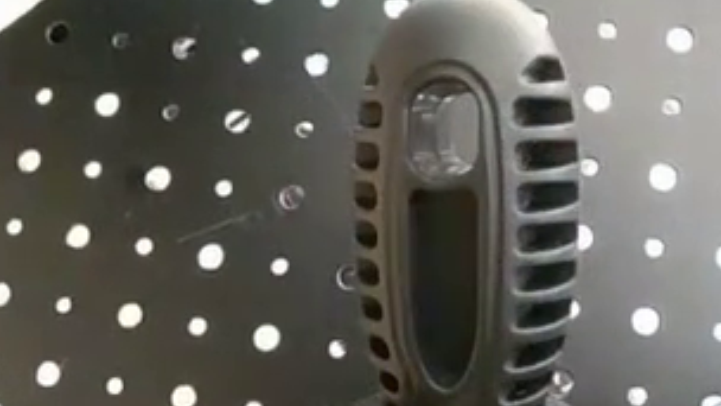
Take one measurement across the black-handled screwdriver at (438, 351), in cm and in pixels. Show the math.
True span ≈ 2.3 cm
Opposite edges: (371, 351), (558, 351)
Span in the image = 558 − 371 = 187 px
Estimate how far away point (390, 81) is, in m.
0.087
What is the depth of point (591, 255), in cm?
18.9
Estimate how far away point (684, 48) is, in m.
0.194
